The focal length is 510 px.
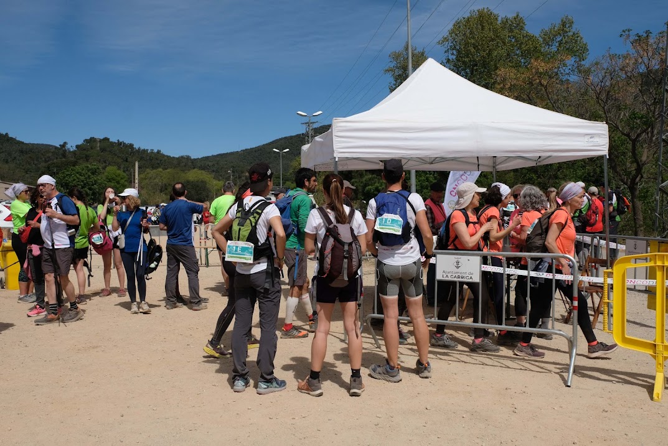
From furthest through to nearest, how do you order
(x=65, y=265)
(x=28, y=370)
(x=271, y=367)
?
(x=65, y=265)
(x=28, y=370)
(x=271, y=367)

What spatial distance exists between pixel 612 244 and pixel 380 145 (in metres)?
5.36

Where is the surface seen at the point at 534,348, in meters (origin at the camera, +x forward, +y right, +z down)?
(5.38, 2.12, 1.33)

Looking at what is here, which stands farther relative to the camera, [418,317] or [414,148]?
[414,148]

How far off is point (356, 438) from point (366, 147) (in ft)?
10.6

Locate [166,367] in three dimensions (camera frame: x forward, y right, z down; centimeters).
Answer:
(510, -168, 145)

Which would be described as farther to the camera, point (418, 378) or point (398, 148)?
point (398, 148)

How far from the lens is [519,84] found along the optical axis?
2105cm

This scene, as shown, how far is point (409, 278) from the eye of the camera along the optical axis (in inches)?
173

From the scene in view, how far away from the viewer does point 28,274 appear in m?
8.46

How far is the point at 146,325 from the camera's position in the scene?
22.5ft

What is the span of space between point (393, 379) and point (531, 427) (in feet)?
4.12

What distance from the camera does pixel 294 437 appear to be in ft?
11.6

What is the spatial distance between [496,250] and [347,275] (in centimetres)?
250

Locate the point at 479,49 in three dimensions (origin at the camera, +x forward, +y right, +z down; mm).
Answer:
(33875, 9703, -11569)

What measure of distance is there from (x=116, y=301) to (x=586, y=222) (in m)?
8.86

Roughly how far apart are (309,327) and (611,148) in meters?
14.7

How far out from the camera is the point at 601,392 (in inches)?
172

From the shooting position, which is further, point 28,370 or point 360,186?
point 360,186

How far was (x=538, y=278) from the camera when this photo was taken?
17.1 ft

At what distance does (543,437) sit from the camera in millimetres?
3533

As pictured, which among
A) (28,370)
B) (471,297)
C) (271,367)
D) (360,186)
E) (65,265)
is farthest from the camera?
(360,186)

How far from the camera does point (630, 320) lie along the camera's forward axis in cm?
699
